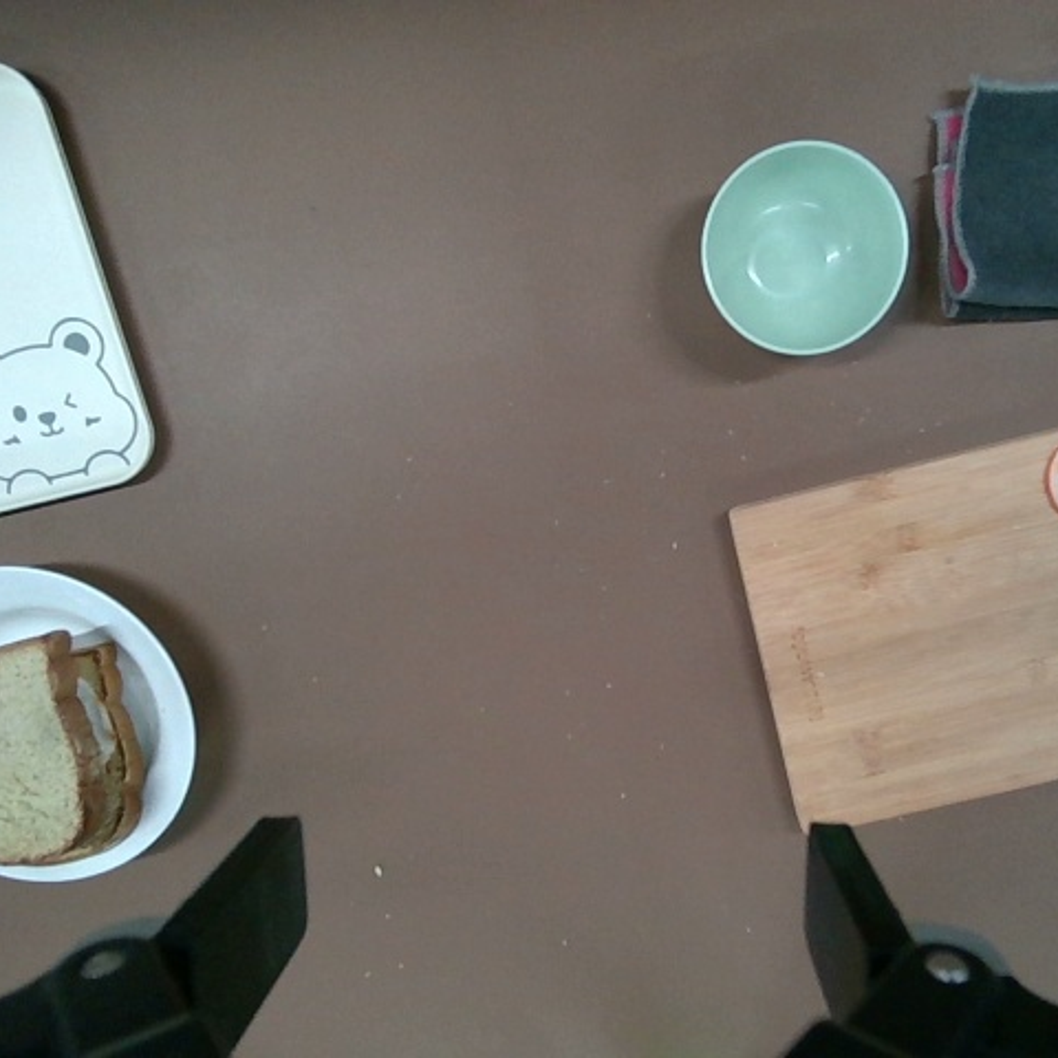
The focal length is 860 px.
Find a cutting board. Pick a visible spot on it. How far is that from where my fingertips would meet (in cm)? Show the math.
Where the fingertips would meet: at (564, 843), depth ≈ 16.4 cm
Cutting board: at (940, 618), depth ≈ 57.0 cm
Forward = object depth - fingertip depth = 57.0 - 16.4 = 40.6 cm
Right of the fingertips ≈ 22.5 cm
Down from the fingertips ≈ -0.2 cm
Distance = √(forward² + right² + down²) = √(40.6² + 22.5² + (-0.2)²) = 46.4 cm
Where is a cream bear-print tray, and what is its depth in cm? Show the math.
Position in the image: (29, 417)
Edges: (30, 84), (30, 505)
Size in pixels = 505 - 84 = 421 px
Real size ≈ 26.7 cm
Distance = focal length · real size / size in pixels = 860 · 26.7 / 421 = 54.5 cm
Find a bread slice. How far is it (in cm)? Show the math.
Position in the image: (38, 783)
Edges: (3, 647), (60, 860)
Size in pixels = √((60 - 3)² + (860 - 647)²) = 220 px
Real size ≈ 14.5 cm
Distance = focal length · real size / size in pixels = 860 · 14.5 / 220 = 56.7 cm
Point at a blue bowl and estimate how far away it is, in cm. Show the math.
Position in the image: (803, 230)
Edges: (804, 142), (804, 353)
Size in pixels = 353 - 142 = 211 px
Real size ≈ 12.0 cm
Distance = focal length · real size / size in pixels = 860 · 12.0 / 211 = 48.9 cm
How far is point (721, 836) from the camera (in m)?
0.613
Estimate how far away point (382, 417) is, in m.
0.567
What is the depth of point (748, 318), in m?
0.524
